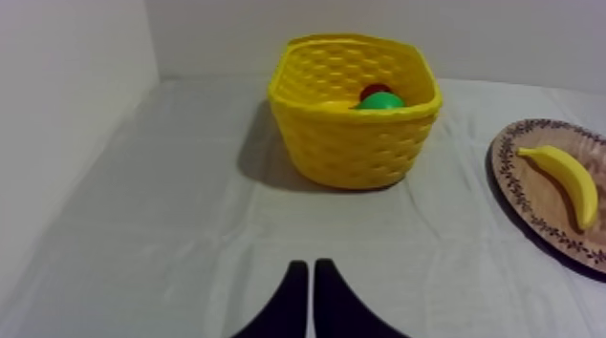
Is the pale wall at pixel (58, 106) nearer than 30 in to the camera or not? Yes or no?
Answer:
yes
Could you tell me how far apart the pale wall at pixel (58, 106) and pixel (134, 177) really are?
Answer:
5.9 in
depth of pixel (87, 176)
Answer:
18.9 in
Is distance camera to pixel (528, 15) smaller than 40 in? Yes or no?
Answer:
yes
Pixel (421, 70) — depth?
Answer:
18.0 in
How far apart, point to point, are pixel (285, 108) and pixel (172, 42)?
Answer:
17.2 in
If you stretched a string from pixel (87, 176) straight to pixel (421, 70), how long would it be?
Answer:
19.4 in
